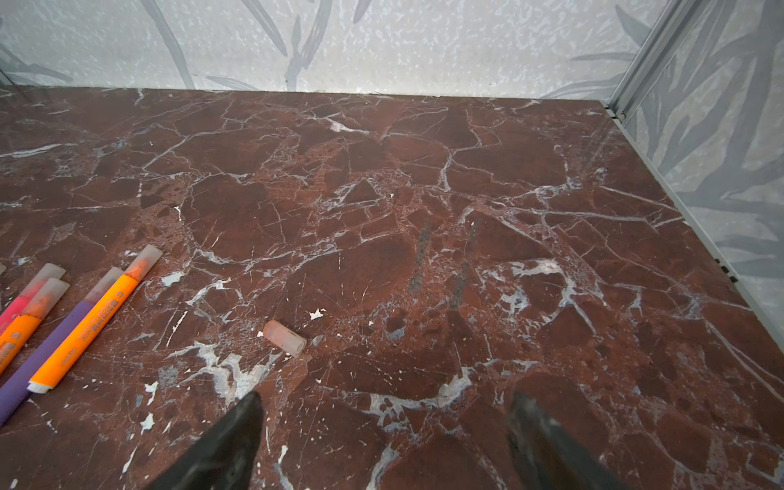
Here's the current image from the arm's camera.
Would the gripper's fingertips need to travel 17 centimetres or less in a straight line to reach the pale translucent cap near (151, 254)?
no
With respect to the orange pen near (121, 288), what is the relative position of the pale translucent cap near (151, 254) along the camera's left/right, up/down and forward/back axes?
right: 1.0 centimetres / up: 3.0 centimetres / forward: 2.2 centimetres
